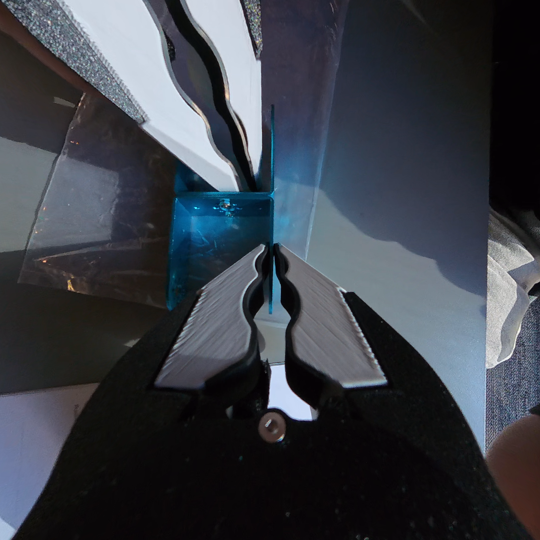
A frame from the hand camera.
- the point at 129,236 depth: 0.160m
- closer: the dark table at 394,136 or the point at 49,40: the point at 49,40
- the blue metal bracket at 205,210 depth value: 0.150m
- the point at 518,41 depth (from camera): 0.188m
